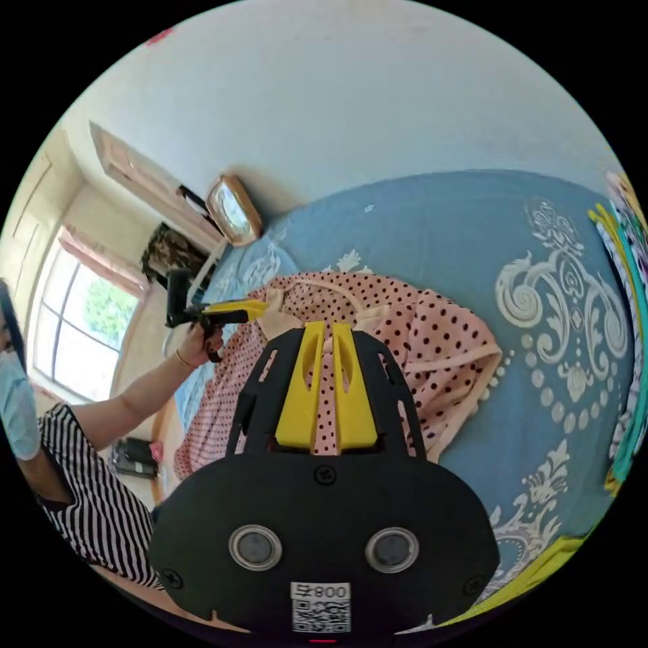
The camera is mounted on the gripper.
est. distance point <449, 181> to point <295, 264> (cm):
41
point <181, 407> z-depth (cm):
59
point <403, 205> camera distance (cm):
32
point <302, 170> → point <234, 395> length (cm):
66
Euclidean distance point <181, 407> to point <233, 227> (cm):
87
